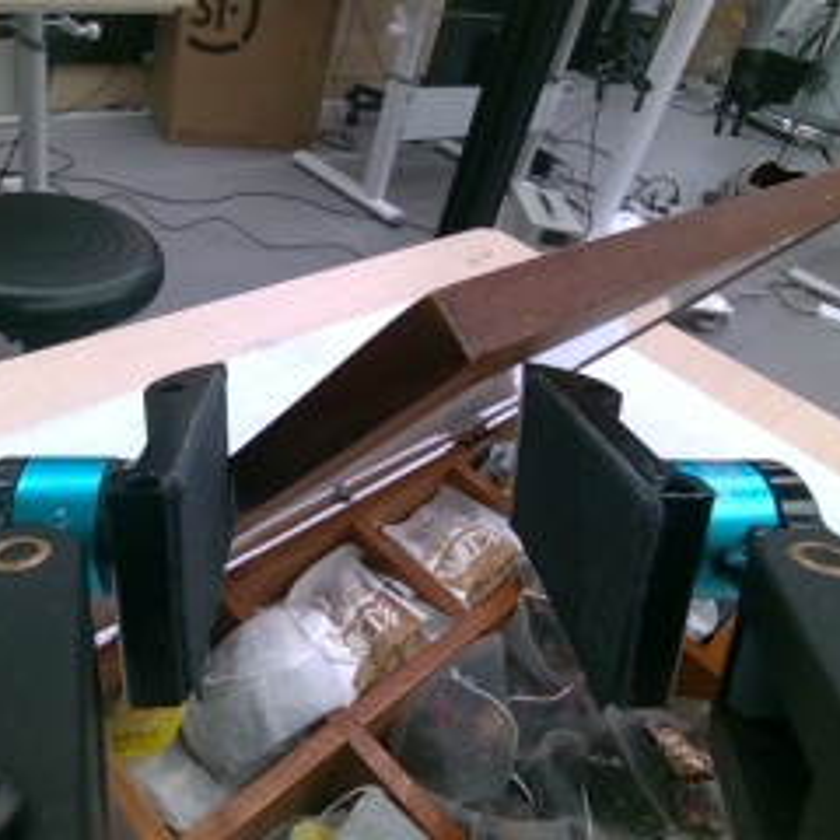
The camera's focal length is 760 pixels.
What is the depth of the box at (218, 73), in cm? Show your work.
Real size ~ 56.8 cm
Opposite edges: (152, 73), (327, 73)
Size in the image = 327 - 152 = 175 px
Distance from the camera = focal length * real size / size in the image = 760 * 56.8 / 175 = 246.7 cm
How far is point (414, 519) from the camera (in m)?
0.303
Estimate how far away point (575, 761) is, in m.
0.246
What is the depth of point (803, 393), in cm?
194.5
